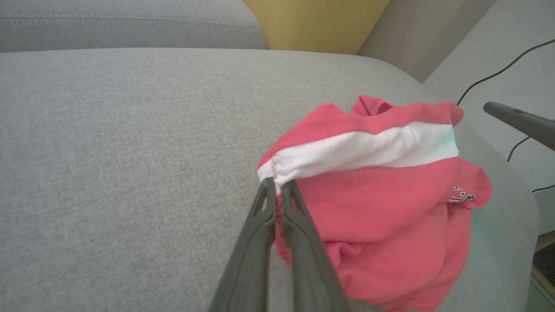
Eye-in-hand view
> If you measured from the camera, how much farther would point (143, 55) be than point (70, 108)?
Looks like 3.0 in.
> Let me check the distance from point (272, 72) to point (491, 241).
Looks like 13.3 in.
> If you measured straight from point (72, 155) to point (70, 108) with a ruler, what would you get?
About 1.9 in.
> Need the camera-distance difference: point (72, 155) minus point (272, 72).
Approximately -5.9 in.
